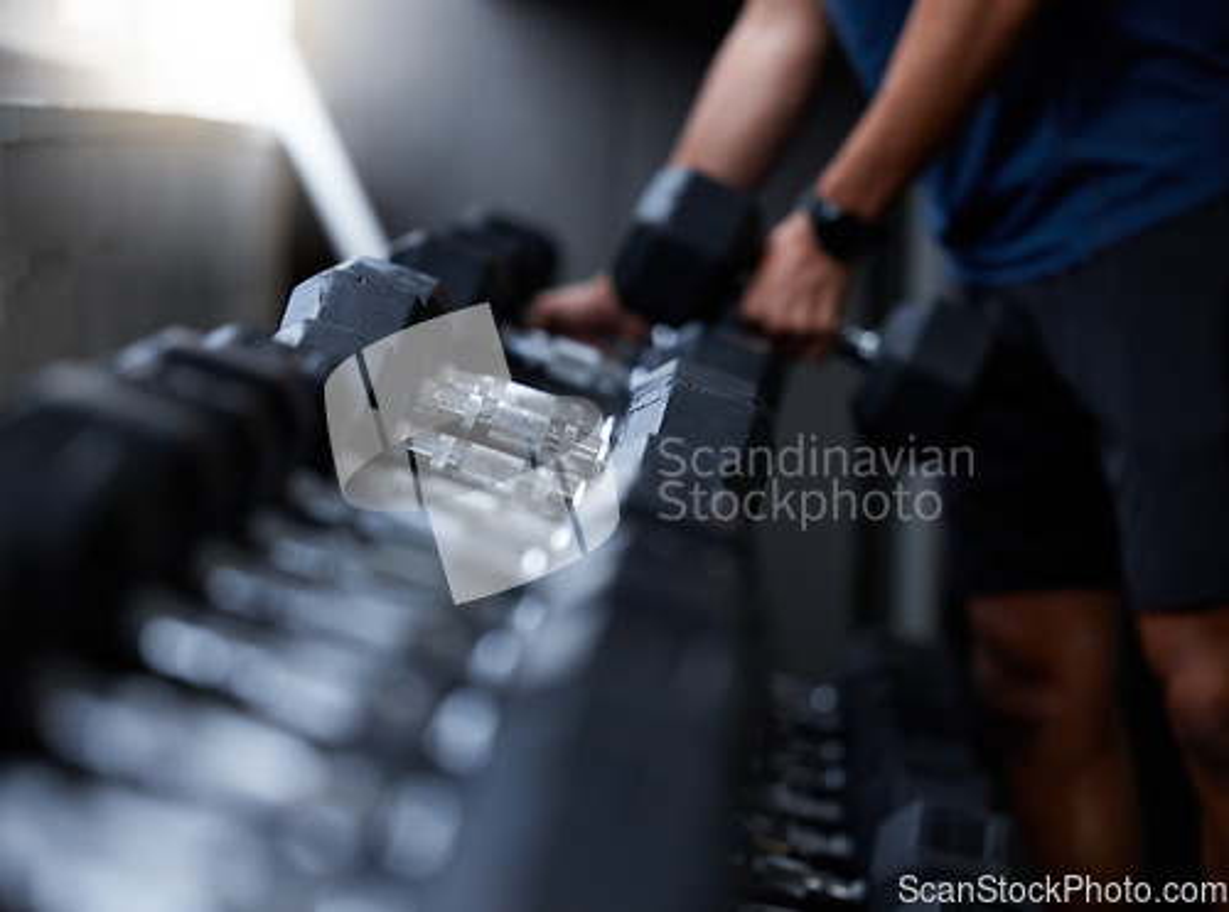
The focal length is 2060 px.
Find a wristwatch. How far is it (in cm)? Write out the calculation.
Pixel: (839, 227)
Edge pixels: (800, 197), (873, 249)
Size in pixels = √((873 - 800)² + (249 - 197)²) = 90 px
Physical size ≈ 7.4 cm
Depth = focal length × physical size / size in pixels = 2060 × 7.4 / 90 = 169.4 cm
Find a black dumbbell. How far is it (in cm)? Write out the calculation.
Pixel: (706, 276)
Edge pixels: (637, 222), (967, 399)
Size in pixels = √((967 - 637)² + (399 - 222)²) = 374 px
Physical size ≈ 30.9 cm
Depth = focal length × physical size / size in pixels = 2060 × 30.9 / 374 = 170.2 cm
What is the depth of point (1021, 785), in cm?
179.2
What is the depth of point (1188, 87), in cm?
160.8
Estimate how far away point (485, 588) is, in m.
1.083
